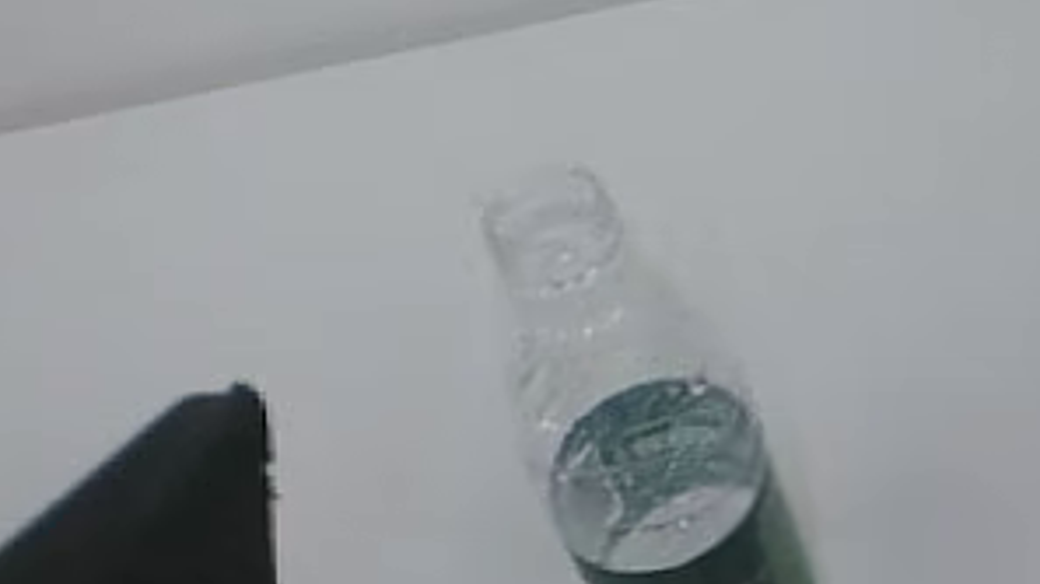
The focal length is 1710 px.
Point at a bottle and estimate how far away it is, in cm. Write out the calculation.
Location: (649, 456)
Endpoints: (545, 495), (750, 403)
Apparent span = √((750 − 545)² + (495 − 403)²) = 225 px
Actual span ≈ 5.4 cm
Distance from the camera = focal length × actual span / apparent span = 1710 × 5.4 / 225 = 41.0 cm
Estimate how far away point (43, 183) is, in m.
0.700
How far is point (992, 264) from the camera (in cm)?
57.8
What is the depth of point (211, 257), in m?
0.650
